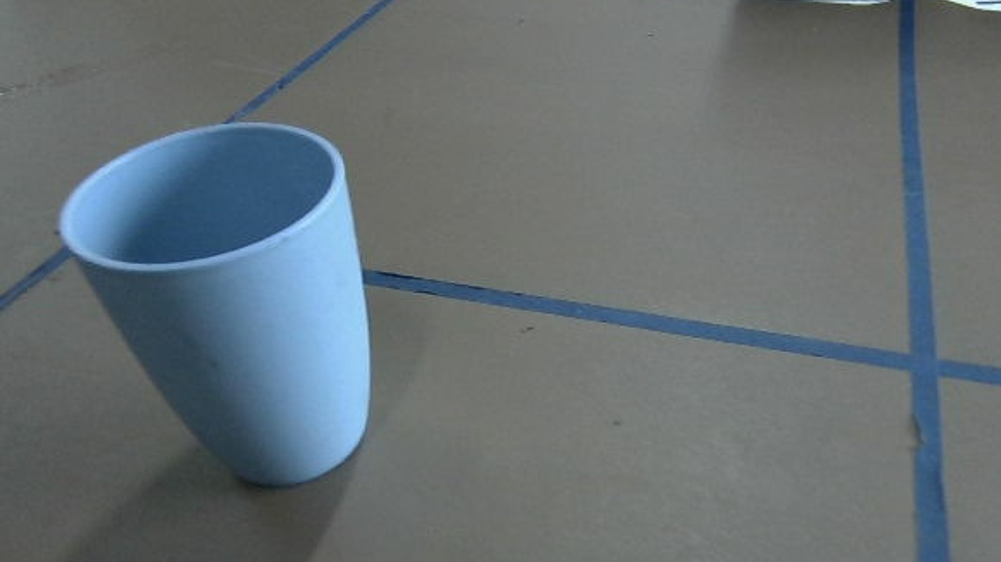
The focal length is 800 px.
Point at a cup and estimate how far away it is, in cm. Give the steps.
Location: (212, 237)
Endpoints: (166, 137), (350, 450)
Span in the image = sqrt((350 - 166)^2 + (450 - 137)^2) = 363 px
True span: about 12.2 cm
Distance from the camera = focal length * true span / span in the image = 800 * 12.2 / 363 = 26.9 cm
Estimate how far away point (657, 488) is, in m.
0.279
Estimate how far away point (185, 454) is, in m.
0.299
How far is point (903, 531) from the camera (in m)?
0.263
